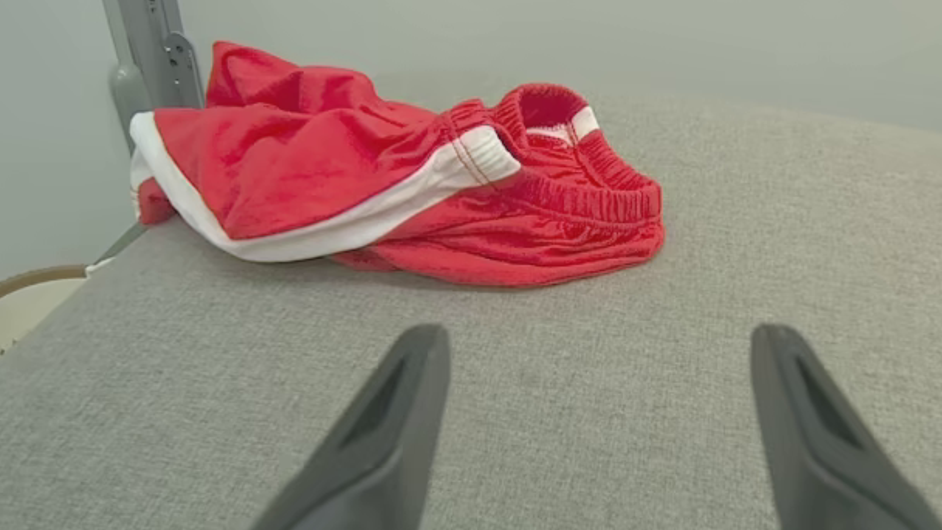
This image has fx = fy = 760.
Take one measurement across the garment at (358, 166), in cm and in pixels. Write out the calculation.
Actual span ≈ 25.8 cm
Endpoints: (132, 138), (661, 205)
Span in the image = √((661 - 132)² + (205 - 138)²) = 533 px
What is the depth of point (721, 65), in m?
0.808
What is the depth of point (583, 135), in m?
0.423
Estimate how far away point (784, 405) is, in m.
0.091
